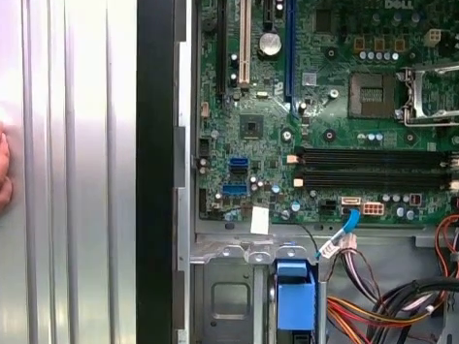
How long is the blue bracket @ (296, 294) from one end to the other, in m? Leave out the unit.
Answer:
0.040
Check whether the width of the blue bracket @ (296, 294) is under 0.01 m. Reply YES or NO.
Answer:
NO.
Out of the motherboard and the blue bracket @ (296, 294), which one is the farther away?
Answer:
motherboard
